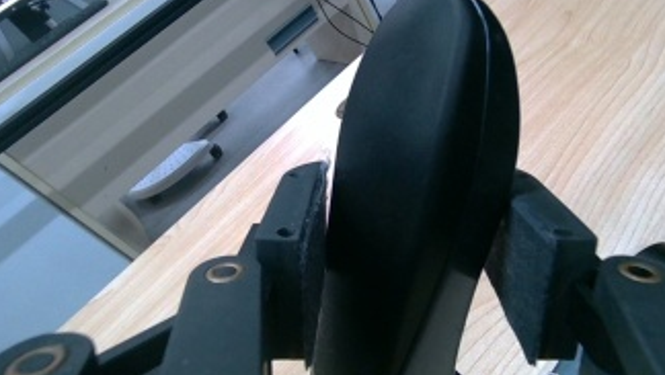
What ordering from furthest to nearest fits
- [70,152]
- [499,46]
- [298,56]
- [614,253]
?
1. [298,56]
2. [70,152]
3. [614,253]
4. [499,46]

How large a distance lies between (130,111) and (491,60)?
4.672 feet

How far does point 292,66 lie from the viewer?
2.224 meters

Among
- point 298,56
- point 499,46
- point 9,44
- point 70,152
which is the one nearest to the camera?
point 499,46

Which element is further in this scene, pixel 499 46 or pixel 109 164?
pixel 109 164

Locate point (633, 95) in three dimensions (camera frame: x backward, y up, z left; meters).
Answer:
(-0.314, 0.068, -0.223)

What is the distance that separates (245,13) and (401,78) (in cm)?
145.0

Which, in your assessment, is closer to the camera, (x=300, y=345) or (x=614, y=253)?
(x=300, y=345)

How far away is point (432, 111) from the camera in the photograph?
0.078 m

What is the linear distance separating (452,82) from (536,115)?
314 mm

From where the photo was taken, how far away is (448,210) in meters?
0.078

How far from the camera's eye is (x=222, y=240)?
0.455m

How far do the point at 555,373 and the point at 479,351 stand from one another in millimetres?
69

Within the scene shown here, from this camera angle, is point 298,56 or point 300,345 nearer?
point 300,345

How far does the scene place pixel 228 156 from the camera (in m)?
1.904

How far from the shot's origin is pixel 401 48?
8.6 cm

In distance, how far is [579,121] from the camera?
1.063ft

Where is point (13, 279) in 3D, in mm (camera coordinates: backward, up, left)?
(-1260, -251, 869)

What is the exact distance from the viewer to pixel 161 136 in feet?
4.665

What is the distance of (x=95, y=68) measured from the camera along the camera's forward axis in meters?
0.968

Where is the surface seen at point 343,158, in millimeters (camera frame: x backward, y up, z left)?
(-96, 6, -3)

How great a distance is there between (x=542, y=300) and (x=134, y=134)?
4.769 ft

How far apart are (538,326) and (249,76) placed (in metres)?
1.521
